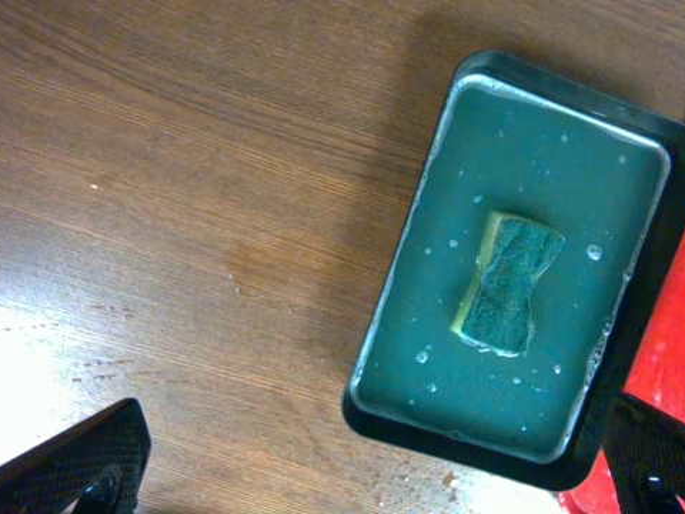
Question: Report the depth value at the surface at (468, 150).
A. 49 cm
B. 33 cm
C. 106 cm
D. 72 cm
Answer: B

Question: Measure the surface at (438, 79) to the surface at (129, 76), straight line.
A. 35 cm
B. 14 cm
C. 22 cm
D. 57 cm
Answer: C

Question: Depth reading at the surface at (378, 206)?
A. 34 cm
B. 51 cm
C. 77 cm
Answer: A

Question: Let me know the depth of the surface at (194, 106).
A. 23 cm
B. 15 cm
C. 34 cm
Answer: C

Question: Compute the depth of the surface at (438, 79) in camera coordinates.
A. 33 cm
B. 67 cm
Answer: A

Question: Along the viewing direction, how far away is the surface at (523, 379)?
A. 56 cm
B. 34 cm
C. 150 cm
D. 92 cm
Answer: B

